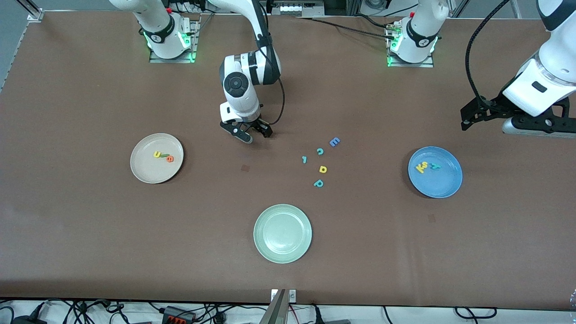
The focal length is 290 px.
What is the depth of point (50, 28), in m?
1.317
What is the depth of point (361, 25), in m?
1.332
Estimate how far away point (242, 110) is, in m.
0.879
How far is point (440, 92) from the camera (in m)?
1.213
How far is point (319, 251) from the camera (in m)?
1.013
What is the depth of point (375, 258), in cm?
100.6
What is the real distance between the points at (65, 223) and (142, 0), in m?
0.815
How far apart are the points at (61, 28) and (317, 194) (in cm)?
135.3
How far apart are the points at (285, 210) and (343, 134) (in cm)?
37.7
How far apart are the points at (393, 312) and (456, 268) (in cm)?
26.5
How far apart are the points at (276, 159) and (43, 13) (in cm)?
129.2
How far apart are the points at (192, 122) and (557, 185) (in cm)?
140.3
